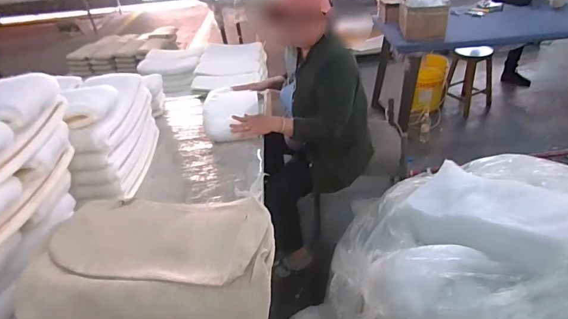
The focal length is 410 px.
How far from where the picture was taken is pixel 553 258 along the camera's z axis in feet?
3.338

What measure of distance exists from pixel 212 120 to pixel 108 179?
0.538 m

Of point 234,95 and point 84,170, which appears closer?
point 84,170

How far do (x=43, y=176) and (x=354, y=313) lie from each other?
871 millimetres

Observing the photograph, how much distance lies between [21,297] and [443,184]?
4.044 ft

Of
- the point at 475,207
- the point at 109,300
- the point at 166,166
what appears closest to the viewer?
the point at 109,300

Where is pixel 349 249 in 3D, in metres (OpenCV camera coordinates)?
(0.228, 0.313, 1.387)

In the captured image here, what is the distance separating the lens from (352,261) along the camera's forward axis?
1321 millimetres

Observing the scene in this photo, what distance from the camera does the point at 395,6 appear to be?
2.668 m

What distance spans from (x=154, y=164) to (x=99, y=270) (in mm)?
728

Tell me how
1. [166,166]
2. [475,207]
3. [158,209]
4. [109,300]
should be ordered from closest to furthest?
[109,300]
[158,209]
[475,207]
[166,166]

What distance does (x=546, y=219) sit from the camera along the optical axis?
1160mm

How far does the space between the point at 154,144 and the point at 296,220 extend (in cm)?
70.7

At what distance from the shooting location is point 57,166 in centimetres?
103.6

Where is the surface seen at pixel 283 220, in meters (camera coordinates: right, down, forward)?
(-0.001, 0.287, 1.908)

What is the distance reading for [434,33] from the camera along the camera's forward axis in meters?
2.324

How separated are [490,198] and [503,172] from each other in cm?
35.5

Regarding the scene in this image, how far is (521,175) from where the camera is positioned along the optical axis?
1536 mm

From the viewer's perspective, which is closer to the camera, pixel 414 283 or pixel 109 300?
pixel 109 300

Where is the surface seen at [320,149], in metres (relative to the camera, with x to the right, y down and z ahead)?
(0.164, -0.044, 1.813)

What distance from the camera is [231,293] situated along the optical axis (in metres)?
0.767

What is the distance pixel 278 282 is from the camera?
1923 millimetres

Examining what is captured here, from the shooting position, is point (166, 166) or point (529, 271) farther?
point (166, 166)
